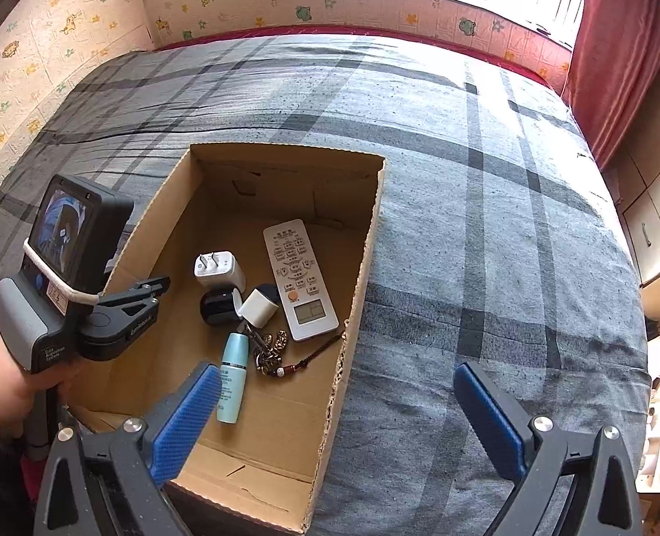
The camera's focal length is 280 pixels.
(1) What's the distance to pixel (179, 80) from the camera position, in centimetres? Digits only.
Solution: 62.2
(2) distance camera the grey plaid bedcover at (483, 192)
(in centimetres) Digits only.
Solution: 36.8
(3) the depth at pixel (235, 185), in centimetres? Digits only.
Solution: 31.7
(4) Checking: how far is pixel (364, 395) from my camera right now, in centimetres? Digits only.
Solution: 24.9
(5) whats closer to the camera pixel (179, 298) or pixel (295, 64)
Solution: pixel (179, 298)
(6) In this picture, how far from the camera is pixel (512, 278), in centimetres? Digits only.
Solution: 29.8
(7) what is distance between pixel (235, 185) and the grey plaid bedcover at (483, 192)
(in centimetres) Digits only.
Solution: 34.3
